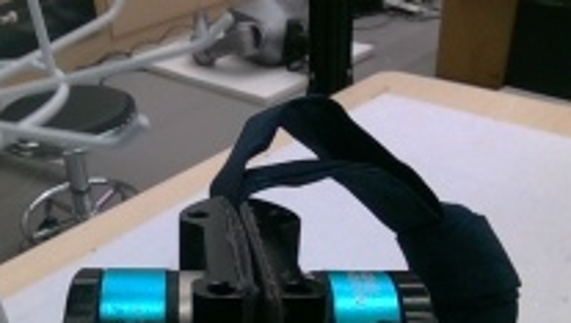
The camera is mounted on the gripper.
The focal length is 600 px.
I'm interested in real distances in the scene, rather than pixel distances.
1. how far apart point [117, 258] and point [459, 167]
30.8 cm
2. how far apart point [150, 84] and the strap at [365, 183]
269.2 cm
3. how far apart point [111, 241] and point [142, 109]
206.8 cm
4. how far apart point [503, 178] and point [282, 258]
48.2 cm
